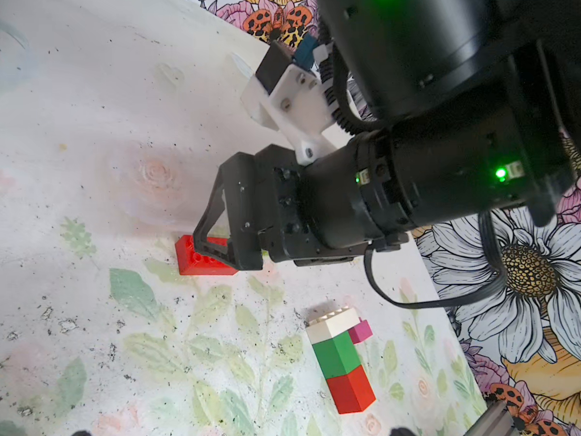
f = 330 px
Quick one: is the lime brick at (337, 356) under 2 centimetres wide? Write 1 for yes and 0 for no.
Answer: 0
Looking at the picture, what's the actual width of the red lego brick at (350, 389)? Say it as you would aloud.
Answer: four centimetres
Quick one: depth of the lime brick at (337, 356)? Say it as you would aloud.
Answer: thirty-six centimetres
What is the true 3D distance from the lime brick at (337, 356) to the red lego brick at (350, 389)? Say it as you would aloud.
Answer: three centimetres
